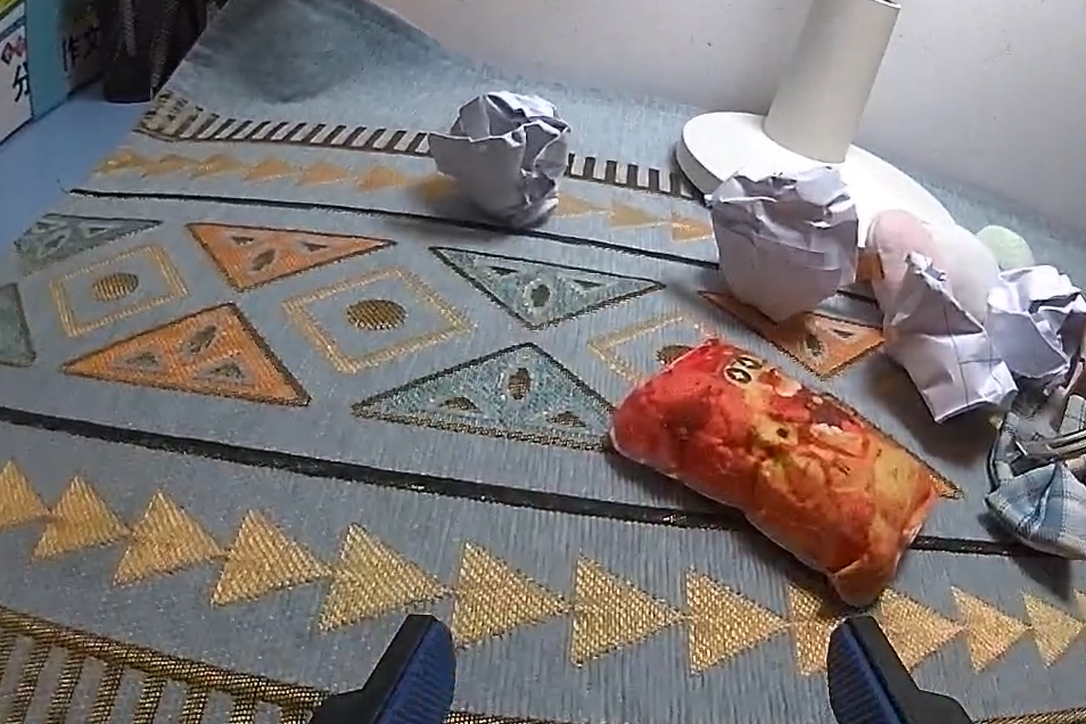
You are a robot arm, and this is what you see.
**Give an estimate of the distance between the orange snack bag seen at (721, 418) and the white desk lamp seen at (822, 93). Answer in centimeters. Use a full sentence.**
The segment joining the orange snack bag seen at (721, 418) and the white desk lamp seen at (822, 93) has a length of 25cm.

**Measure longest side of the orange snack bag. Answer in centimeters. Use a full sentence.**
The longest visible dimension of the orange snack bag is 8cm.

